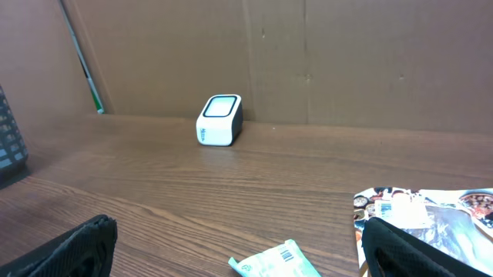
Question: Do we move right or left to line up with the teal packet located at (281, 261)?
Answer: right

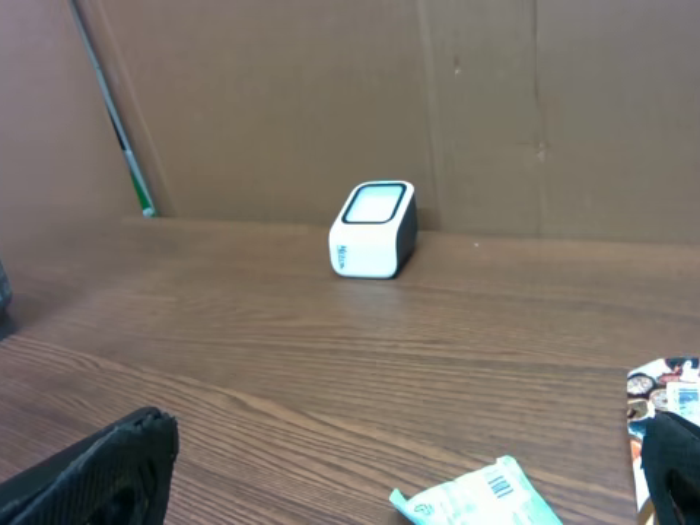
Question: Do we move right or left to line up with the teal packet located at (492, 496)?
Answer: right

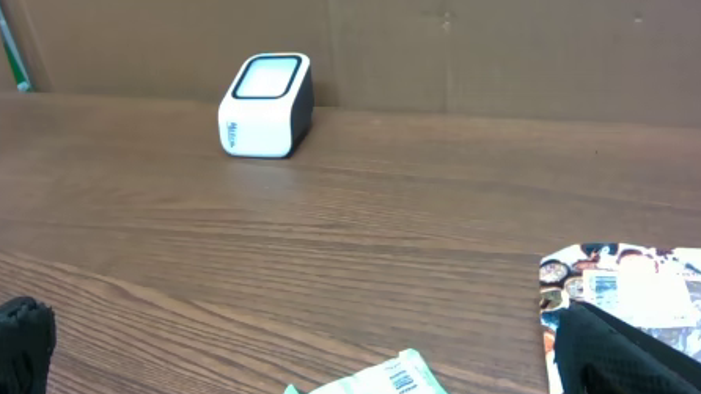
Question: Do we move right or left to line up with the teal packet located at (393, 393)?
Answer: right

